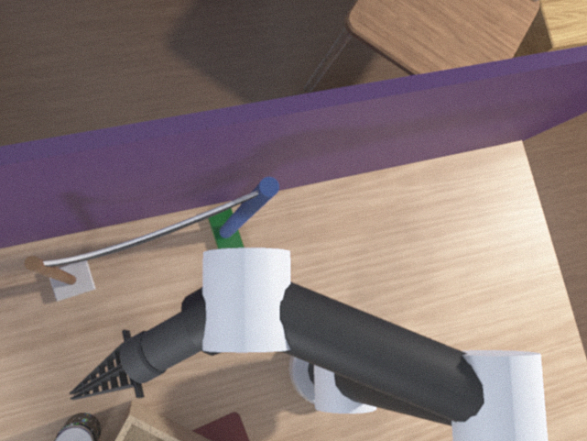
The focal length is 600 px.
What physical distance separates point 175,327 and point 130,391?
0.45 m

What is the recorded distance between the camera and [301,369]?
1.15 meters

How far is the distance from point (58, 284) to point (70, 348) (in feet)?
0.40

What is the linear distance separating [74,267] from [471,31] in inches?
46.67

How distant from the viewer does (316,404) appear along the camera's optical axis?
104.9 cm

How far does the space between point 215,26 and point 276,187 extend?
1342 millimetres

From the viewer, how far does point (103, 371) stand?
79.6 centimetres

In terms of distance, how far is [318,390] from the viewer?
1.05 metres

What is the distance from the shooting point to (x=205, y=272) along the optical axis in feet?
2.32

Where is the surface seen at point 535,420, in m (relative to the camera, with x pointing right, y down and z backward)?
(0.275, 0.228, -0.701)

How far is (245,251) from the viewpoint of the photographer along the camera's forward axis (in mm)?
680

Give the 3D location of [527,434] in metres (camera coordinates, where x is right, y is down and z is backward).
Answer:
(0.264, 0.241, -0.694)

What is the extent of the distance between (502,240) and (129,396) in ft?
2.77

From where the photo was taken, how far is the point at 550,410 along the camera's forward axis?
130.2cm

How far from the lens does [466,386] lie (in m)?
0.70

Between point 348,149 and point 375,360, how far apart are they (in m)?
0.39

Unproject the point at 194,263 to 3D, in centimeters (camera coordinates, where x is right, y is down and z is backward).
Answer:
(-19.5, 8.5, -117.0)

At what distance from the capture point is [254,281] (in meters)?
0.68
